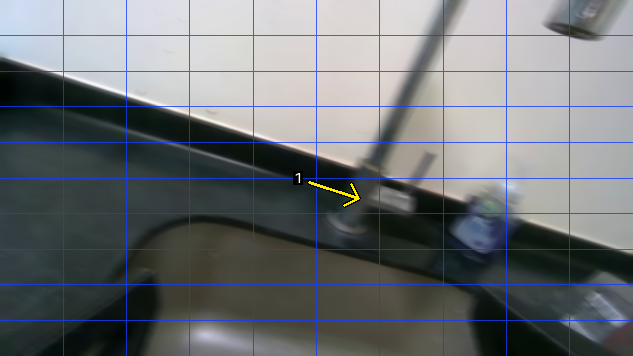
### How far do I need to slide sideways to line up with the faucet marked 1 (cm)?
Right: 3.4 centimetres

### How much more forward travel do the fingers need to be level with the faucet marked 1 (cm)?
24.5 centimetres

